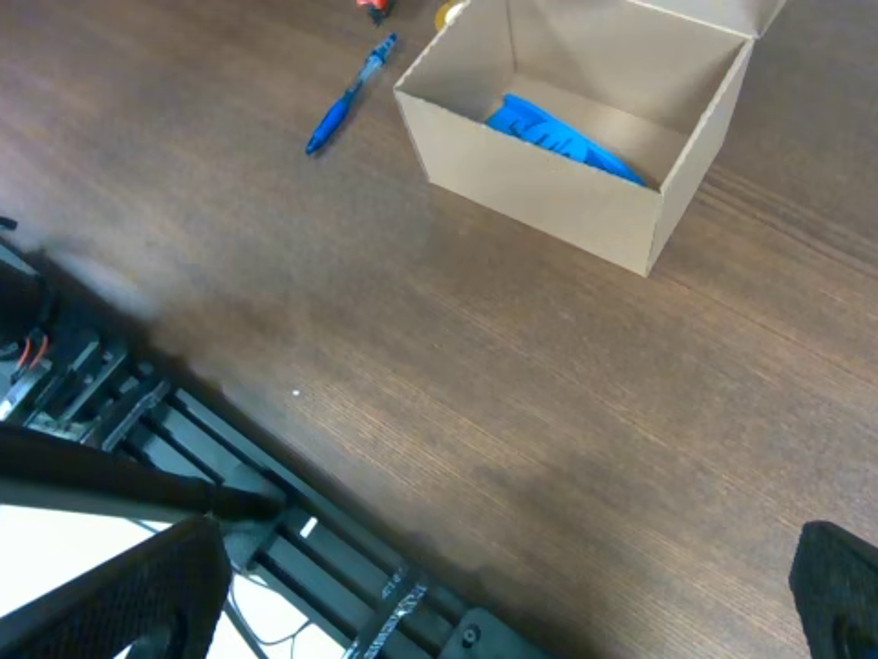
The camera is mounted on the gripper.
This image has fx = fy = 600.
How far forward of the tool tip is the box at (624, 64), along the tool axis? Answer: Approx. 42.0 centimeters
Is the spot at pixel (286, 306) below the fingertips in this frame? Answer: No
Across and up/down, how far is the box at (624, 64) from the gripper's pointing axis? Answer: Right by 8.2 centimeters, up by 6.6 centimeters
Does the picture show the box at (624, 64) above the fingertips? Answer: Yes
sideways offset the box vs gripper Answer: Right by 8.2 centimeters
